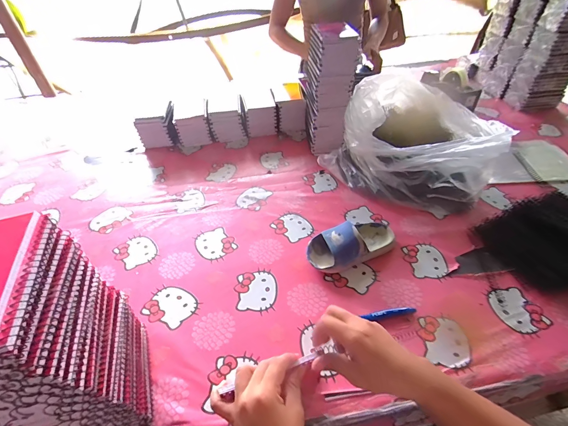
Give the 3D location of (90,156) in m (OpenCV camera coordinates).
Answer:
(-0.561, -0.164, 0.874)

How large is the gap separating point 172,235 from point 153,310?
170mm

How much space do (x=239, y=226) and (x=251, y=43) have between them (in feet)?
4.190

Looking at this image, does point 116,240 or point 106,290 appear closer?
point 106,290

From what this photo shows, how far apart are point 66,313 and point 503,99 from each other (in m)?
1.314

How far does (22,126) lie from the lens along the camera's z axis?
1028 mm

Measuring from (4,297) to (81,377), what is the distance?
0.111 meters

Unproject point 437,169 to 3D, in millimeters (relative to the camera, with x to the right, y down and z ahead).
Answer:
(331, -94, 651)

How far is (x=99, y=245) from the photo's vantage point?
0.616m

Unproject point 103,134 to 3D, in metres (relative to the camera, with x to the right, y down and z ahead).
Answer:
(-0.561, -0.242, 0.934)

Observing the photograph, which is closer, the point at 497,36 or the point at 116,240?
the point at 116,240

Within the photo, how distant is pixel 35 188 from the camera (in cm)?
77.1

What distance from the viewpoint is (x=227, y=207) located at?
0.693 metres

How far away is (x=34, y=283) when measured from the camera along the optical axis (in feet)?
0.780

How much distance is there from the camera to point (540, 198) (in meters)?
0.586

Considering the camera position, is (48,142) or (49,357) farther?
(48,142)

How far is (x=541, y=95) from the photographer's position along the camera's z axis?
93.2cm

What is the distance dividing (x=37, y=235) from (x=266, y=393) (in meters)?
0.261

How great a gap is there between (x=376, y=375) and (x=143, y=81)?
6.686ft

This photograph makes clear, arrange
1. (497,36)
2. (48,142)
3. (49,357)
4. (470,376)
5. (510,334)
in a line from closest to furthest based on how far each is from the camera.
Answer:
(49,357) → (470,376) → (510,334) → (48,142) → (497,36)

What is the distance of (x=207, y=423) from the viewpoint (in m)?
0.387

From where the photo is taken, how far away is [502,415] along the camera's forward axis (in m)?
0.332

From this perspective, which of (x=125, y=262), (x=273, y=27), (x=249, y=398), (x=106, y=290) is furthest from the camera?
(x=273, y=27)
